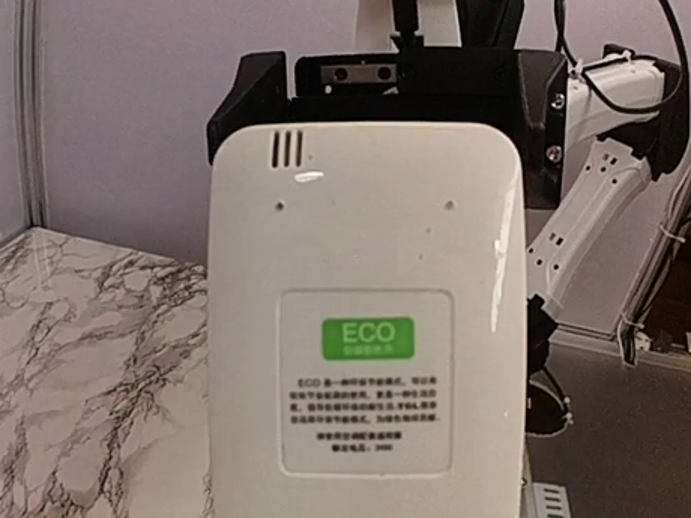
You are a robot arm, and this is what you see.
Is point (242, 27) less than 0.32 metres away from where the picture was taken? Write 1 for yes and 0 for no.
0
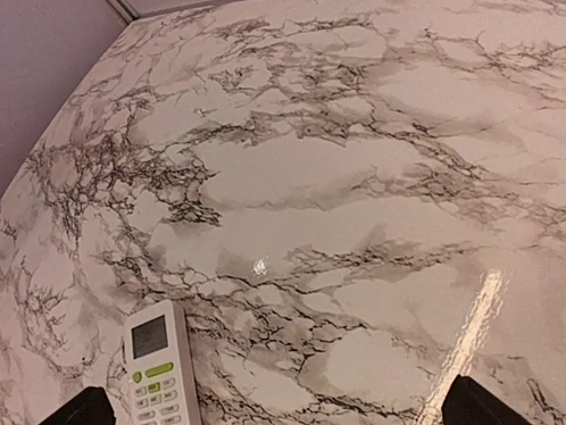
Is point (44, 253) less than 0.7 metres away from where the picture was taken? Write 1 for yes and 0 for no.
1
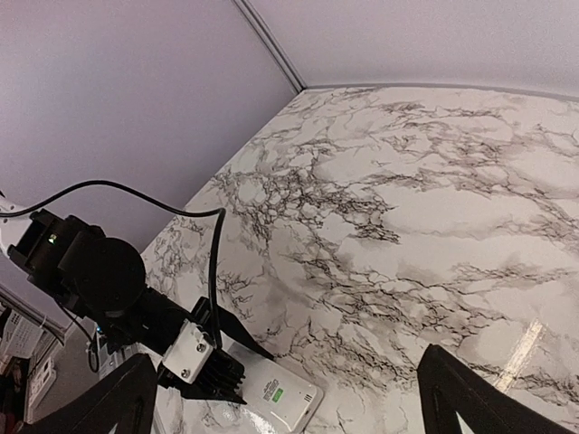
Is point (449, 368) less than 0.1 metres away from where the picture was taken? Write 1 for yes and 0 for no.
1
